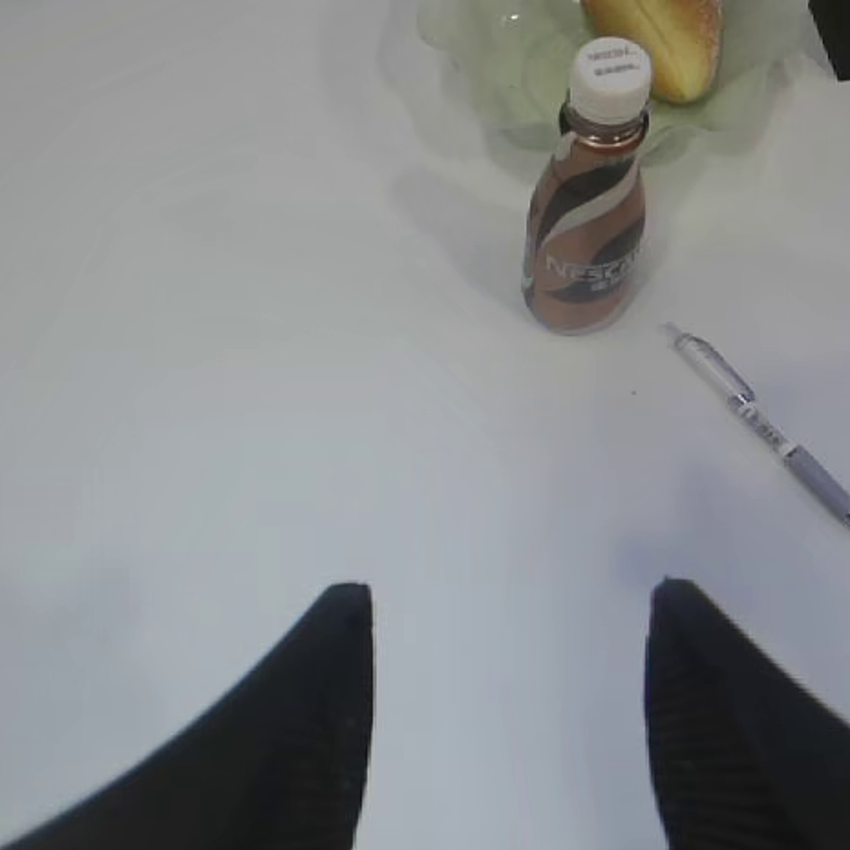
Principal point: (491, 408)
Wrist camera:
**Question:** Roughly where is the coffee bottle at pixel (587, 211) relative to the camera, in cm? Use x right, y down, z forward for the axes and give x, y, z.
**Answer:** (4.2, -8.8, 39.7)

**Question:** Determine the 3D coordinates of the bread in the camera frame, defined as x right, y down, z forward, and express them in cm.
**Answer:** (10.6, -21.4, 51.3)

